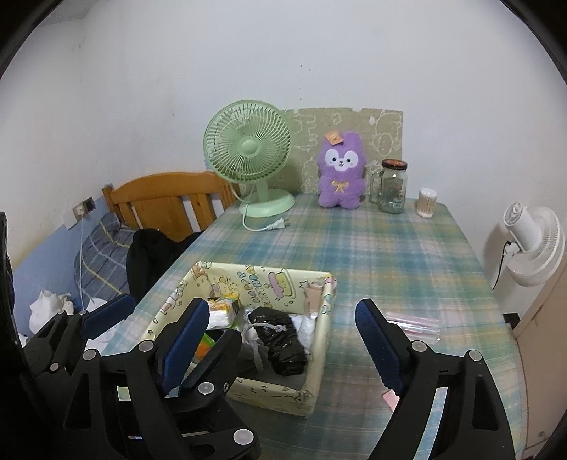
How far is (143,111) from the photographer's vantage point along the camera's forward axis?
2.190 ft

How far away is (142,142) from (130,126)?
12.4 cm

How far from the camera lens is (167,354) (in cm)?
6.7

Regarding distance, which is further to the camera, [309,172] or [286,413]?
[309,172]

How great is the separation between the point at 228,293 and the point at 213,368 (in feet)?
0.788

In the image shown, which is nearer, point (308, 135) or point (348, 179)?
point (348, 179)

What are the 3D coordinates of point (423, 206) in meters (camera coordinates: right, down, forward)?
(0.391, -0.102, 0.505)

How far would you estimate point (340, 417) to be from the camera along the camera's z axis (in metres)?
0.188

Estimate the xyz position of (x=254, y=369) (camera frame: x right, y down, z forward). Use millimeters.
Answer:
(-30, 139, 212)

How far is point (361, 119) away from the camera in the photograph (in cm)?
52.8

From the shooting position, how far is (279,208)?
623 millimetres

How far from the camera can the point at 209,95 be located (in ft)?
1.930

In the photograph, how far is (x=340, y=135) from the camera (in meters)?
0.566

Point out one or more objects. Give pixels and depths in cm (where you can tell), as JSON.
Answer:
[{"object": "cord", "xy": [256, 351]}, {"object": "yellow cartoon-print fabric box", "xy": [320, 353], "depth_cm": 17.6}, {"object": "purple plush toy", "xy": [342, 173], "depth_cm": 54.9}, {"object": "pink card", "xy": [392, 400], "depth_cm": 18.8}]

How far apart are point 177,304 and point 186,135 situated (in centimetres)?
69.4

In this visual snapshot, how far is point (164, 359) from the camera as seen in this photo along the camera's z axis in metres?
0.065

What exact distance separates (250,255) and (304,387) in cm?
34.7

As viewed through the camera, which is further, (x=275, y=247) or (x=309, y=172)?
(x=309, y=172)
